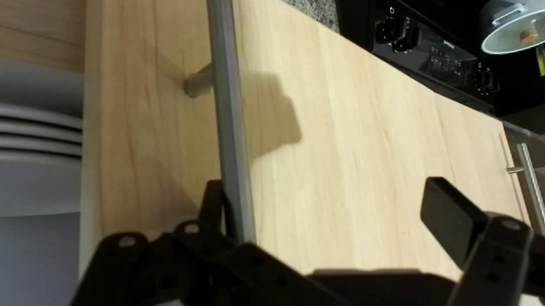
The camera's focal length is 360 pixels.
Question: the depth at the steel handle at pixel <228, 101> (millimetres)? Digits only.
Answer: 145

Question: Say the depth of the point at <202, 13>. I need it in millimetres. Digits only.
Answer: 207

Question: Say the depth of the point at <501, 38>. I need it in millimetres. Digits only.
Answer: 1200

